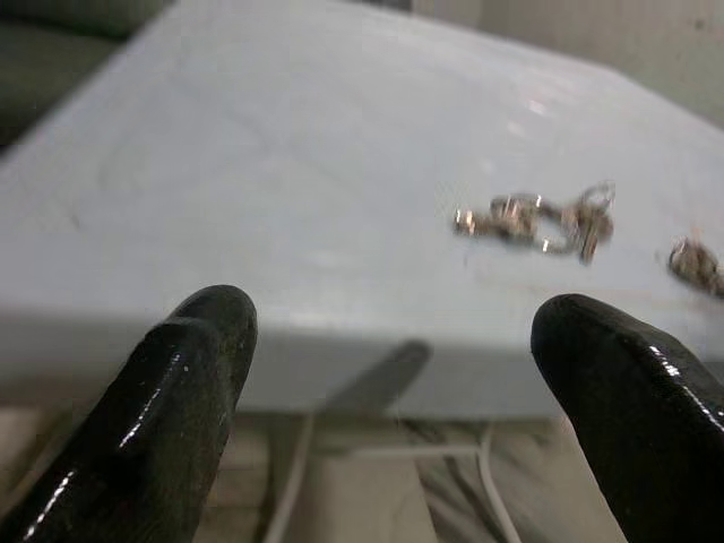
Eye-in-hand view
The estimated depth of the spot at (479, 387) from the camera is 16 cm.
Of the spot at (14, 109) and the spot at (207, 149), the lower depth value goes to the spot at (207, 149).
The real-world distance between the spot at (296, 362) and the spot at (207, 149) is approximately 12 cm.
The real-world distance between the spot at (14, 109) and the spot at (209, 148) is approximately 94 cm.
